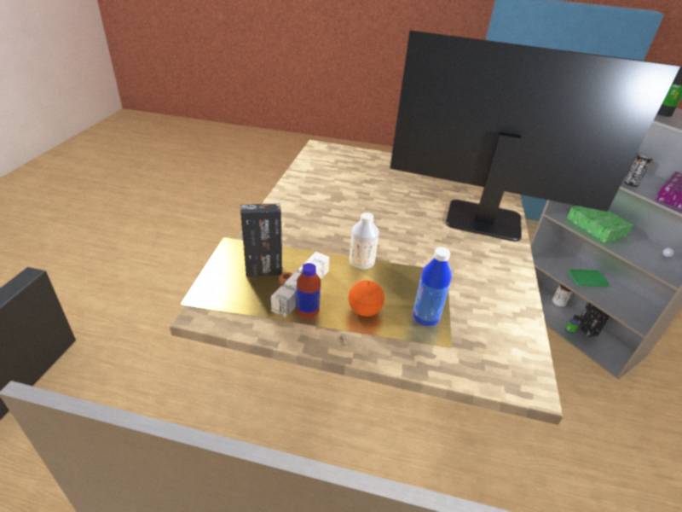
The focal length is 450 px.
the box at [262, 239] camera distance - 1.025 m
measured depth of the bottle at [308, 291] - 0.943 m
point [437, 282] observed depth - 0.917 m
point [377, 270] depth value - 1.140 m
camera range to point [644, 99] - 1.060 m
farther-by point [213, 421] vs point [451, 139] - 0.545 m
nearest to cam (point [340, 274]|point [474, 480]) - Point [340, 274]
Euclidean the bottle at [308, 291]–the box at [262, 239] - 0.179 m
